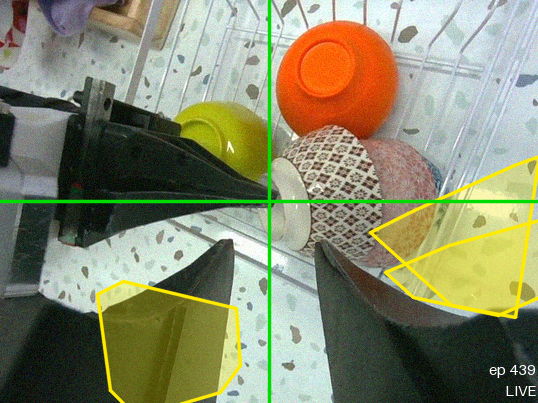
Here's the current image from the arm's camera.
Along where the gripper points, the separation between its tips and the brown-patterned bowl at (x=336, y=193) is seven centimetres.
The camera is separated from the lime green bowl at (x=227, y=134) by thirty centimetres.
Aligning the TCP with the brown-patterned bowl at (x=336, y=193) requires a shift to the right.
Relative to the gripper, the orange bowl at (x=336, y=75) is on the right.
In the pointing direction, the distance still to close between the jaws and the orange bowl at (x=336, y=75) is sixteen centimetres.
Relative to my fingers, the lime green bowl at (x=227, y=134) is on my left.
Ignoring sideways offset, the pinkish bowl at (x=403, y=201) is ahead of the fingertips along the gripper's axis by seven centimetres.
